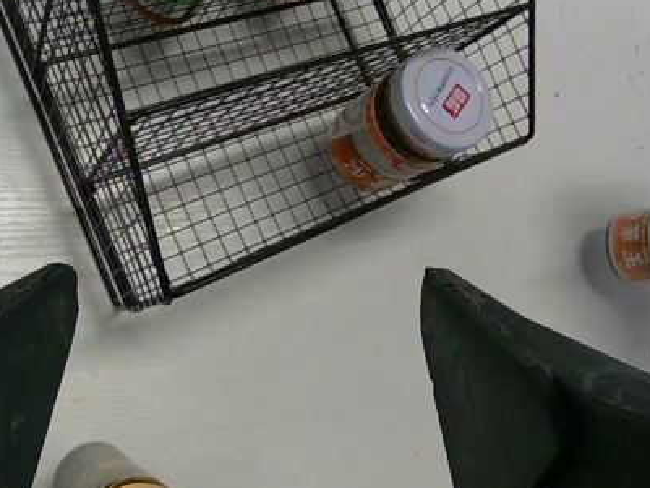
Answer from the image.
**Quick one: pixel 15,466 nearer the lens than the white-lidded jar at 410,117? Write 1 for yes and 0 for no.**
1

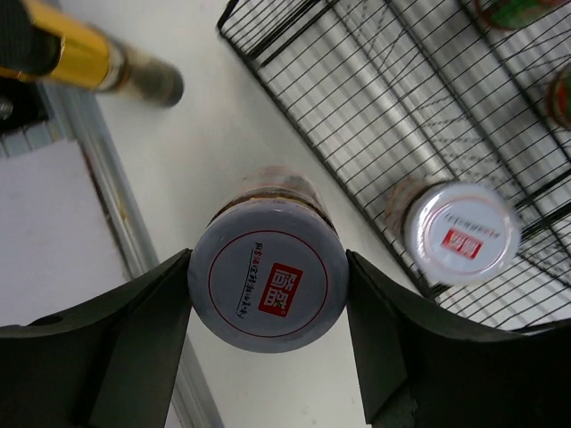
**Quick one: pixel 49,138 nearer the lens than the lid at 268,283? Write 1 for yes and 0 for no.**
0

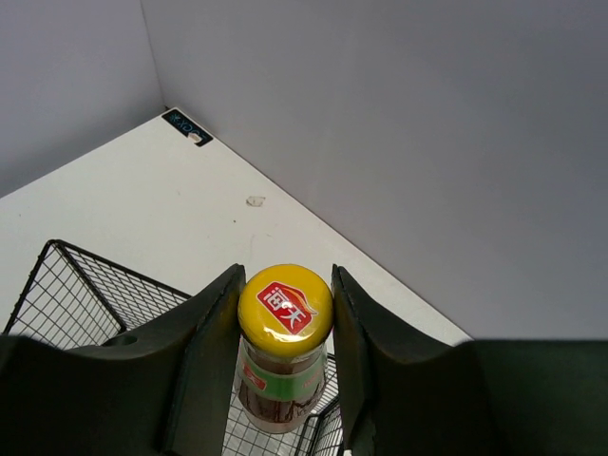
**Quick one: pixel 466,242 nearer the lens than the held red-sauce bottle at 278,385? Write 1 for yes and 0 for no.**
0

